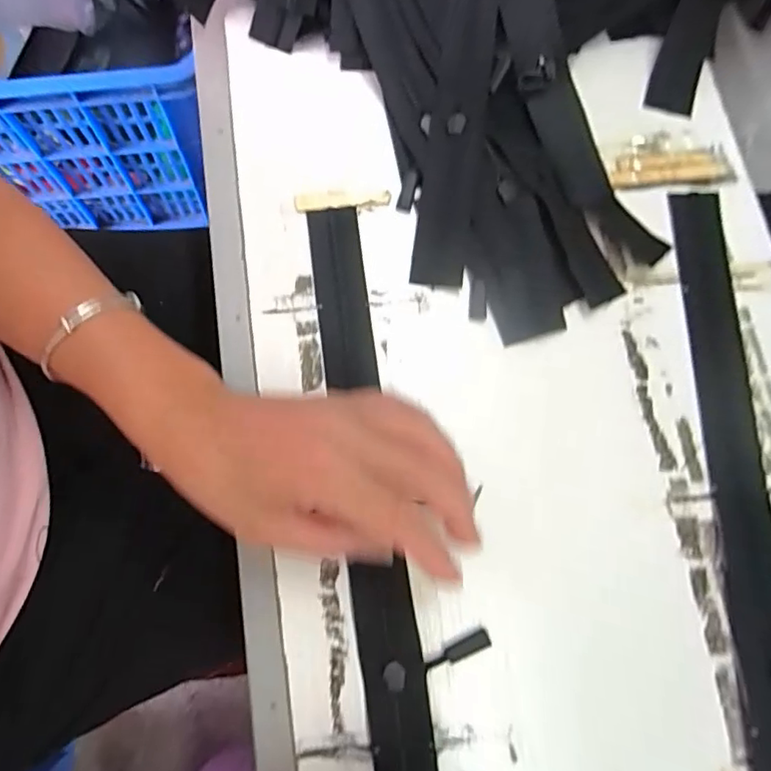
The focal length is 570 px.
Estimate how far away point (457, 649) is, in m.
0.28
